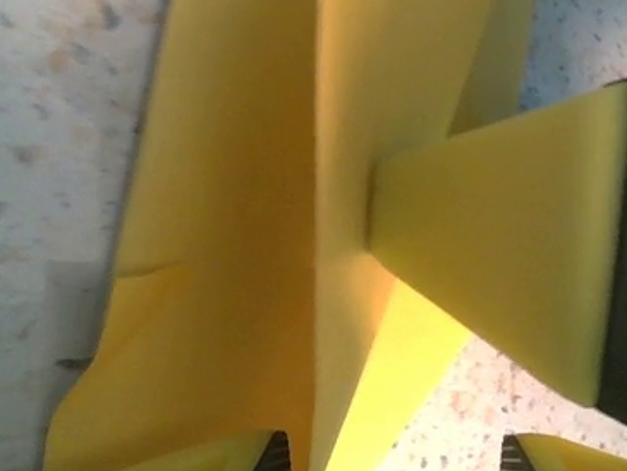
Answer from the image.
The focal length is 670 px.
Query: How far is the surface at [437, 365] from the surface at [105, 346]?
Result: around 3.0 in
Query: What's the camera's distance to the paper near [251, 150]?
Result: around 4.0 in
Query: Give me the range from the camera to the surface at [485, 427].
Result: around 6.3 in
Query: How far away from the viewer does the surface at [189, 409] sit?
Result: around 3.8 in
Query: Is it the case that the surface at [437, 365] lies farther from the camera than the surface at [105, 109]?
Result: yep
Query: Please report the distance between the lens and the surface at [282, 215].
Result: around 4.1 in
